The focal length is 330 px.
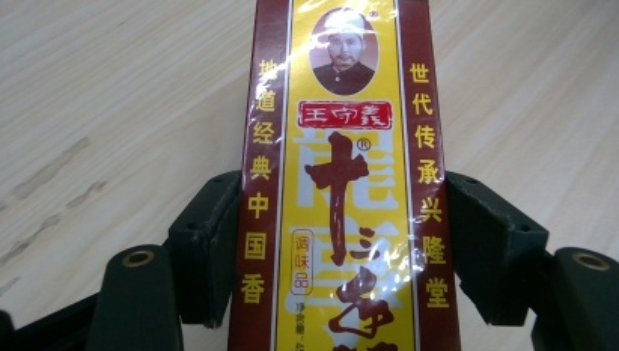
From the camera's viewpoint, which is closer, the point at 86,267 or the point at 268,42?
the point at 268,42

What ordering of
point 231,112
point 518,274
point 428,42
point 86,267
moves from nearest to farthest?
point 518,274
point 428,42
point 86,267
point 231,112

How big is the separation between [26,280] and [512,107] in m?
0.23

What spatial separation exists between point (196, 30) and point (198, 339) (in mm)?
160

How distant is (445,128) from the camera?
156 mm

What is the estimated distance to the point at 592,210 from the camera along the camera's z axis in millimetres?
138

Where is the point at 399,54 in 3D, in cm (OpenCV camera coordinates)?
(2.6, -3.4, 9.2)

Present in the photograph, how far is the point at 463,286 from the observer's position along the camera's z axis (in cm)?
7.8

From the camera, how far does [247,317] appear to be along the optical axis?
0.07 meters

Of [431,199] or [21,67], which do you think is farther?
[21,67]

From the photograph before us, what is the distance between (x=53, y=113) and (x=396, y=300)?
0.19 m

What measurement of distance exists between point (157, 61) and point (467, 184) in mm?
170

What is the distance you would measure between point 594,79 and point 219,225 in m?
0.20

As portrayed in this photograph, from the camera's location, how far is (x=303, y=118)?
3.41 inches

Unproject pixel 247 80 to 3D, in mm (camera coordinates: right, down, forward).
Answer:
(-32, -50, 172)

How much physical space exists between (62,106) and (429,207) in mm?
187

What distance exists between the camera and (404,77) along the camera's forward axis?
9.0 centimetres

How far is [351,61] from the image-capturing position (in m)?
0.09

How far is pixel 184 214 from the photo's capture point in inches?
2.80

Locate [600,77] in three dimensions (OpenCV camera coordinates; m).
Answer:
(0.149, -0.050, 0.165)

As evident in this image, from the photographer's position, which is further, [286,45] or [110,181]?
[110,181]

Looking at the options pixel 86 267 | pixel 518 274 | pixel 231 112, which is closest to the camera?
pixel 518 274

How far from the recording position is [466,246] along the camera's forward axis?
76mm
